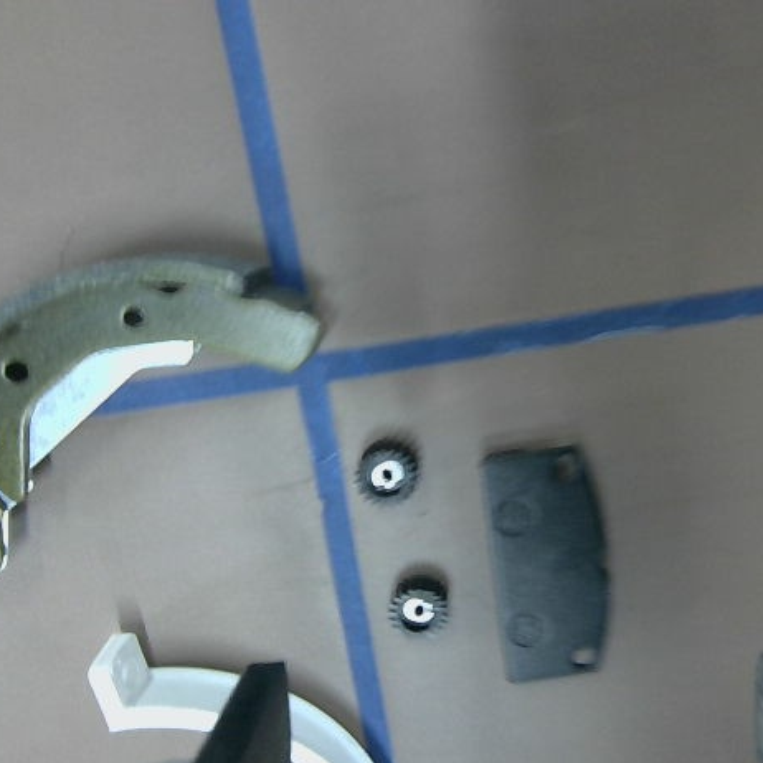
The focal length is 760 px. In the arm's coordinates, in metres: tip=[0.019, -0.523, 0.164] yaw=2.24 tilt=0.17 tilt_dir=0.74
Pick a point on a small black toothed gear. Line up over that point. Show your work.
Small black toothed gear: at (388, 471)
Going straight down, the gripper lands at: (483, 444)
Error right in the picture ≈ -0.038 m
Error up in the picture ≈ -0.009 m
Picture right, in the arm's axes = (cos(yaw), sin(yaw)) = (cos(2.24), sin(2.24)) = (-0.620, 0.784)
Picture up, in the arm's axes = (-sin(yaw), cos(yaw)) = (-0.784, -0.620)
Move = error right × picture right + error up × picture up = -0.038 × (-0.620, 0.784) + (-0.009) × (-0.784, -0.620) = (0.031, -0.024) m
Goal = tip + move = (0.019, -0.523) + (0.031, -0.024) = (0.050, -0.547) m
Length of the move = √(0.031² + (-0.024)²) = 0.039 m
Lined up before moving (within 0.02 m)? 0.039 ≥ 0.02, so no
